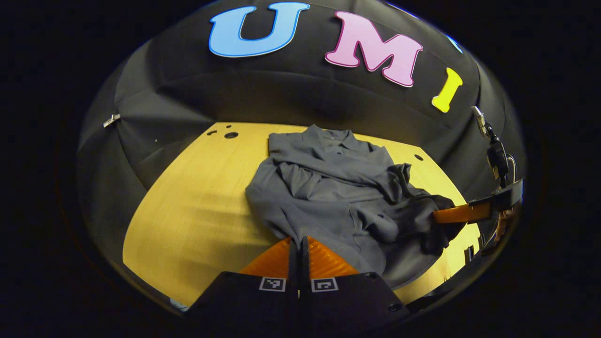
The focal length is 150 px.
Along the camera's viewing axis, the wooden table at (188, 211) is 0.255 m out.
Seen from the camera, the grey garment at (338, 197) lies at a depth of 0.309 m.
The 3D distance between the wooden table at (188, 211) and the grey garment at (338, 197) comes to 0.336 m.
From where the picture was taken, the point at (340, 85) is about 0.416 m away.
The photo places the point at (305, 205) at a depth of 0.276 m.
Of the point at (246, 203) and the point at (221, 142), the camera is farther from the point at (221, 142).
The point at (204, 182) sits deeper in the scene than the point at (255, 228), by 0.071 m.
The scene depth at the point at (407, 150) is 0.587 m.
